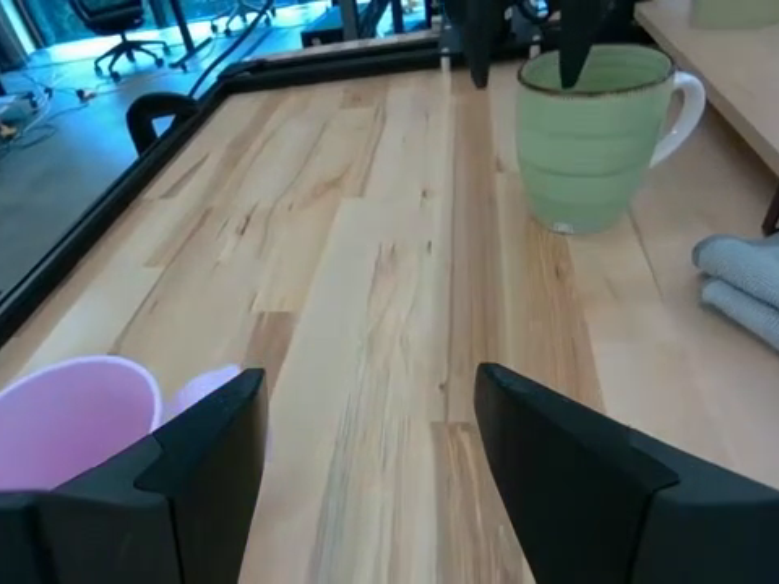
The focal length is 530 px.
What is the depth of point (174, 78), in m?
3.902
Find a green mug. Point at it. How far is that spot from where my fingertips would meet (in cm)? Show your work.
Where the fingertips would meet: pixel (369, 389), depth ≈ 11.0 cm
Green mug: pixel (591, 127), depth ≈ 30.4 cm
Forward = object depth - fingertip depth = 30.4 - 11.0 = 19.4 cm
Right of the fingertips ≈ 14.8 cm
Down from the fingertips ≈ -11.8 cm
Straight-line distance = √(forward² + right² + down²) = √(19.4² + 14.8² + (-11.8)²) = 27.1 cm
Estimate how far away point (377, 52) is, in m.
0.744
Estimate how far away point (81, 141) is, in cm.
327.7
